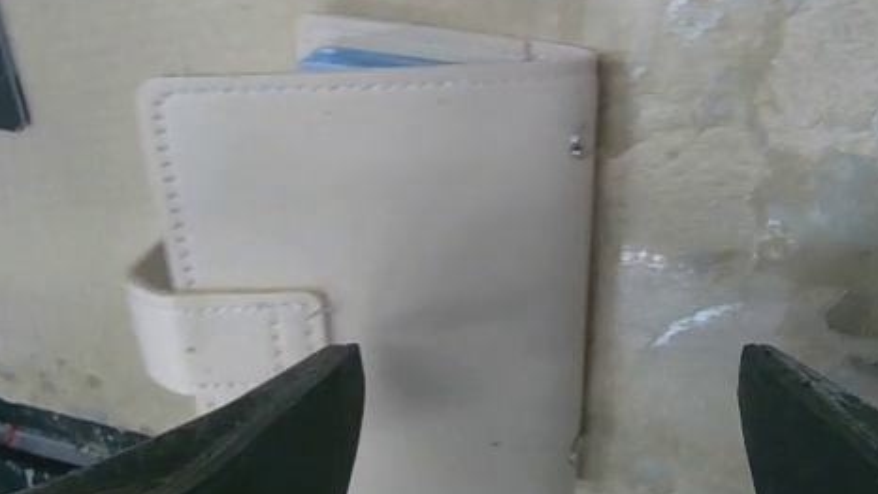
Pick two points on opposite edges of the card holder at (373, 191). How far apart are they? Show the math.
True size ≈ 9.2 cm
Opposite edges: (129, 273), (586, 301)
Size in the image = √((586 − 129)² + (301 − 273)²) = 458 px
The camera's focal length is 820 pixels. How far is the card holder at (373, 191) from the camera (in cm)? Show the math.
Distance = focal length × true size ÷ size in the image = 820 × 9.2 ÷ 458 = 16.5 cm
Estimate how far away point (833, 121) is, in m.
0.143
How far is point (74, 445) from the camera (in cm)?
32.7
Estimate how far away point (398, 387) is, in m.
0.167
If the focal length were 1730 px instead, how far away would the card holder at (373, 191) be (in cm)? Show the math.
Distance = focal length × true size ÷ size in the image = 1730 × 9.2 ÷ 458 = 34.8 cm
